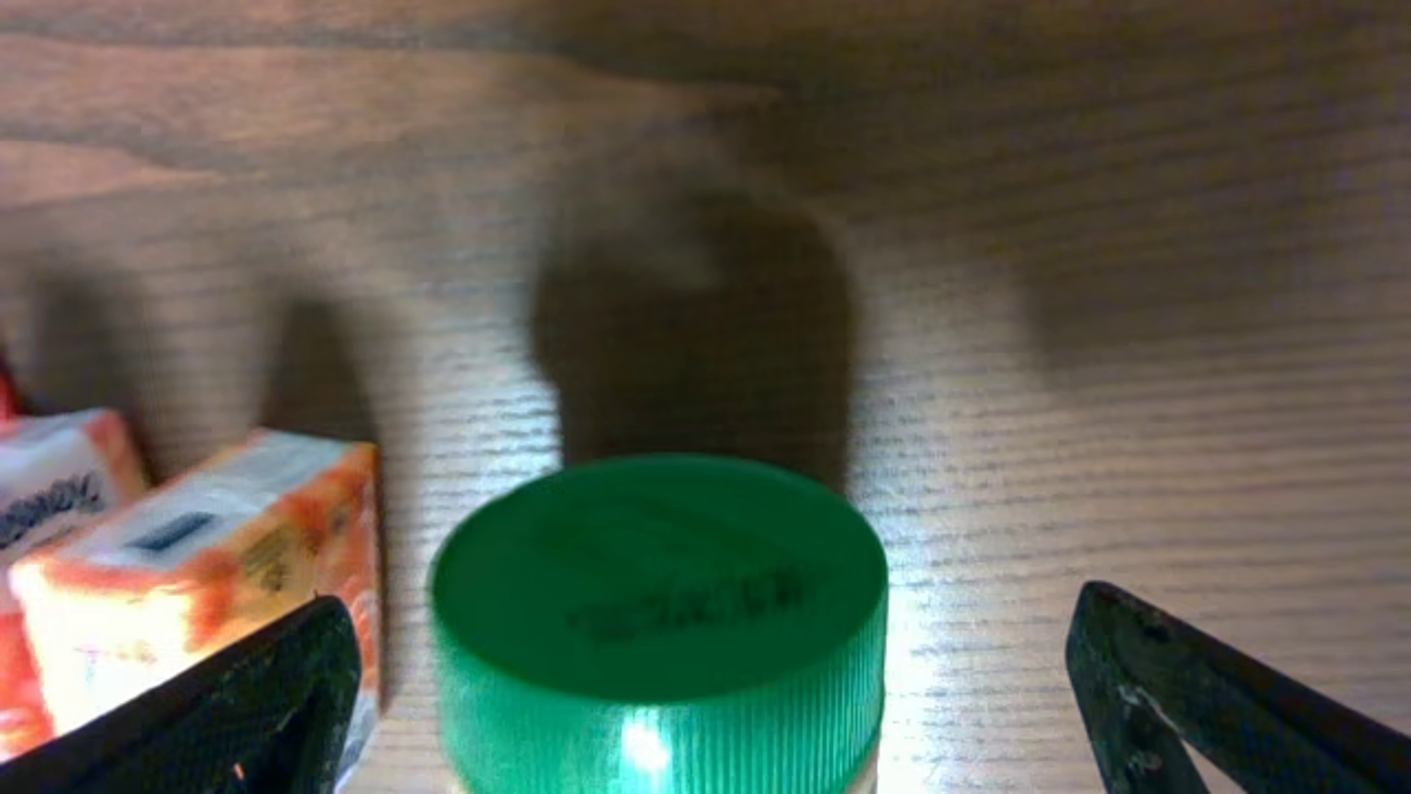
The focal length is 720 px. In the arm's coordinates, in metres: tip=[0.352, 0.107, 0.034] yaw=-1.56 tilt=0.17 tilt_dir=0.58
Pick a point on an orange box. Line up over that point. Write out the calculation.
Orange box: at (252, 539)
Where the gripper would land: (697, 656)
Error right in the image ≈ -0.070 m
Error up in the image ≈ 0.008 m
Image right, in the arm's axes = (cos(yaw), sin(yaw)) = (cos(-1.56), sin(-1.56)) = (0.011, -1.000)
Image up, in the arm's axes = (-sin(yaw), cos(yaw)) = (1.000, 0.011)
Move = error right × image right + error up × image up = -0.070 × (0.011, -1.000) + 0.008 × (1.000, 0.011) = (0.007, 0.070) m
New position = tip + move = (0.352, 0.107) + (0.007, 0.070) = (0.359, 0.177) m
Distance to move = √(0.007² + 0.070²) = 0.070 m
Lined up to begin with (within 0.02 m)? 0.070 ≥ 0.02, so no
